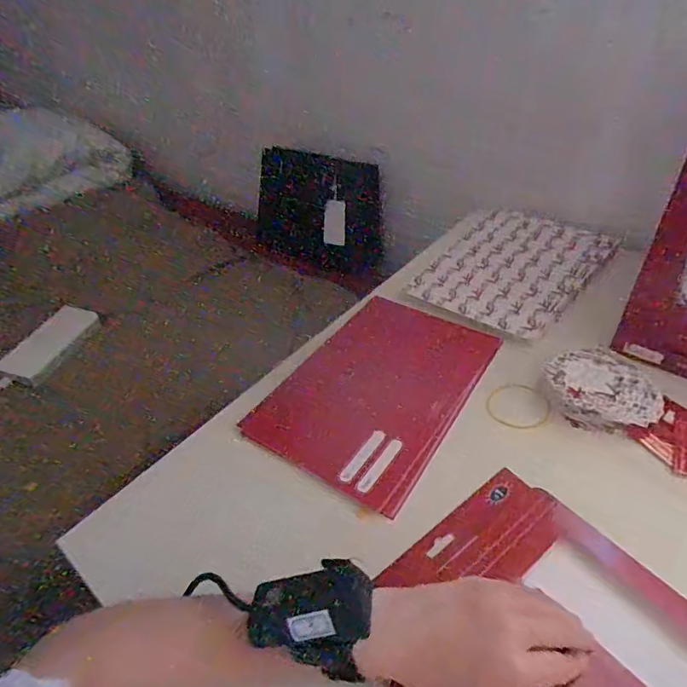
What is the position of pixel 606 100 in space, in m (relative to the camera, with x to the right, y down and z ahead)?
(0.377, -0.349, 0.693)

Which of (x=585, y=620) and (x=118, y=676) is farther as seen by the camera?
(x=585, y=620)

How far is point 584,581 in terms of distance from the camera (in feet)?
1.183

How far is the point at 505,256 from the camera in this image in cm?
66.5

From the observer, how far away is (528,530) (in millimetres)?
390

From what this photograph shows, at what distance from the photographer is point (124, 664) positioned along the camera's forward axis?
291mm

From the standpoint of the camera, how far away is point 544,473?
0.428m

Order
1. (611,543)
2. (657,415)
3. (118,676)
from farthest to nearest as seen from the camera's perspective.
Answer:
(657,415) → (611,543) → (118,676)

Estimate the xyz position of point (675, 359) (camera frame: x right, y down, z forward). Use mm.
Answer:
(340, 16, 495)

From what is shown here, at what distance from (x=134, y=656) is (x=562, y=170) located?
0.805 meters

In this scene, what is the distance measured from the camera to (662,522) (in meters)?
0.388

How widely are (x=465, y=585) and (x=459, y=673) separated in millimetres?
50

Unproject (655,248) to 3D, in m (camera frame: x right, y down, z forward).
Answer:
(0.295, -0.090, 0.457)

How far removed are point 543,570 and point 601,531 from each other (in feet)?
0.202

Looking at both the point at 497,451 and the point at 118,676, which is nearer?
the point at 118,676

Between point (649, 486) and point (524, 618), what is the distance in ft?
0.632

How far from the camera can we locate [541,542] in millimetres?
382

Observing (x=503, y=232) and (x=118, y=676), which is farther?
(x=503, y=232)

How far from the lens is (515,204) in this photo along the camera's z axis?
79.5cm

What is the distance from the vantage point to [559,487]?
415 millimetres

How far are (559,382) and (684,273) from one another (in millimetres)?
150

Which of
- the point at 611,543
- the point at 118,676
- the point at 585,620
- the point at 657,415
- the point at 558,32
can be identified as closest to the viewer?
the point at 118,676

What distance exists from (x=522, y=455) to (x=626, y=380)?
126mm
